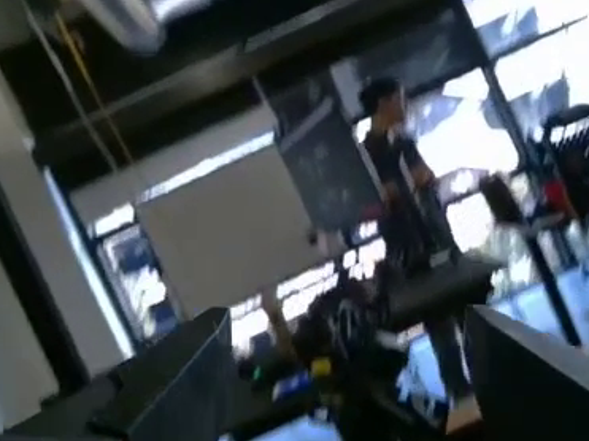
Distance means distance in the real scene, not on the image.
the spot at pixel (37, 51)–the spot at pixel (311, 189) distance ... 2.72 m
the spot at pixel (26, 107) depth (from camera) ... 3.30 m
the spot at pixel (108, 249) depth from viewpoint ... 3.43 m
